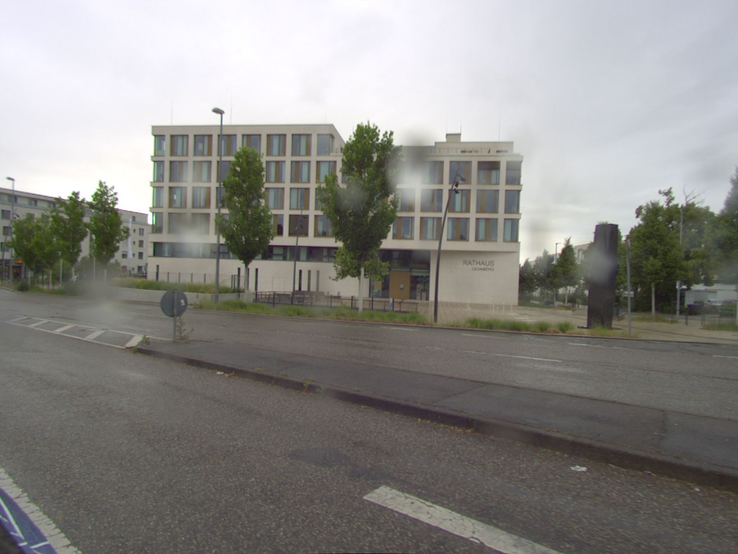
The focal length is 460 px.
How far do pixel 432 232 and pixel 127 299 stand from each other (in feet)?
117

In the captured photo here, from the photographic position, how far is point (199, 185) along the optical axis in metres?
58.8

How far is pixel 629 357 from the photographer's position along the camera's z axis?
30.7 feet

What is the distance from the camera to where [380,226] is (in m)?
19.0

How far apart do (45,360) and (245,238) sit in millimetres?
14222

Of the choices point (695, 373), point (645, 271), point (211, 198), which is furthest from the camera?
point (211, 198)

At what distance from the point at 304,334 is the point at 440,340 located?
12.8 ft

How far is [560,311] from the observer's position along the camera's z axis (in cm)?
4950

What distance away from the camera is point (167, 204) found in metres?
59.5

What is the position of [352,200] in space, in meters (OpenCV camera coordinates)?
(-0.67, -2.98, 18.38)

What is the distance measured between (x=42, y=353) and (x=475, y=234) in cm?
4914

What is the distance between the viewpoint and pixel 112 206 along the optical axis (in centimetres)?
3070

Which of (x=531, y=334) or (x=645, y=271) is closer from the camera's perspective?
(x=531, y=334)

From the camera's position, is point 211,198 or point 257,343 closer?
point 257,343

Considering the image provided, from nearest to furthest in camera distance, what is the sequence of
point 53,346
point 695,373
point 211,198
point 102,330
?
point 695,373
point 53,346
point 102,330
point 211,198

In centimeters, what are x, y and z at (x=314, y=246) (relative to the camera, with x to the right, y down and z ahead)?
(-671, -370, 5670)

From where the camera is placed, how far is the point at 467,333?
46.2ft

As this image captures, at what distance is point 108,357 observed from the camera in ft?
29.1

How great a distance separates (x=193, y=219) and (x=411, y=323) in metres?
49.6

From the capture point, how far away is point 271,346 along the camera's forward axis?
1052 centimetres

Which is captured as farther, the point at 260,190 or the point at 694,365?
the point at 260,190

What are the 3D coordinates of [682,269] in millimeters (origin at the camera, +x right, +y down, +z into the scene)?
(20269, -450, 29809)

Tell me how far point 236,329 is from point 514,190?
4562 centimetres
